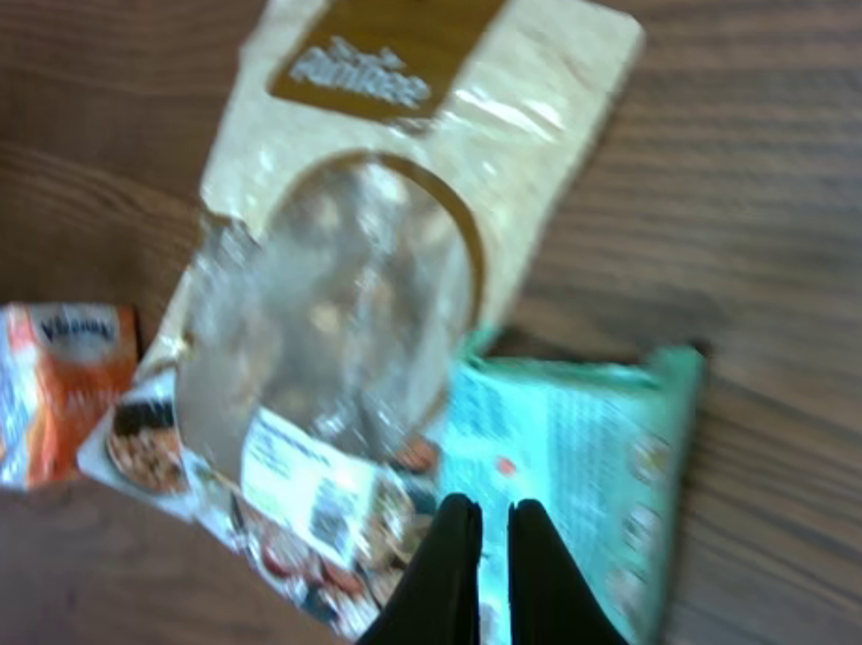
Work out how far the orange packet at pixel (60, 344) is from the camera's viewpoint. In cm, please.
25.0
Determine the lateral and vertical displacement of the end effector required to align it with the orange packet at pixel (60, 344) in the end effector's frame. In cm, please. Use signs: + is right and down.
[-18.8, 4.8]
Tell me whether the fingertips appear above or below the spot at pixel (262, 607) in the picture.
Above.
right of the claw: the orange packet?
No.
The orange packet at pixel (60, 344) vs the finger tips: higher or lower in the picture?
Higher.
